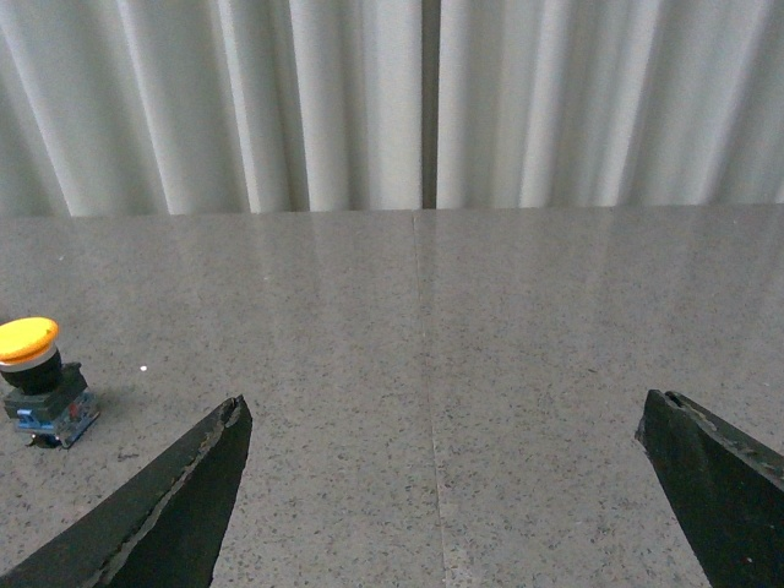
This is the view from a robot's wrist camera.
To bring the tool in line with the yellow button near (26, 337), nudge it left.
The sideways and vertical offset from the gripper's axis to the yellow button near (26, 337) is 215 mm to the left and 85 mm down.
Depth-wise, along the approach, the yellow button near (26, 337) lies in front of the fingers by 148 mm.
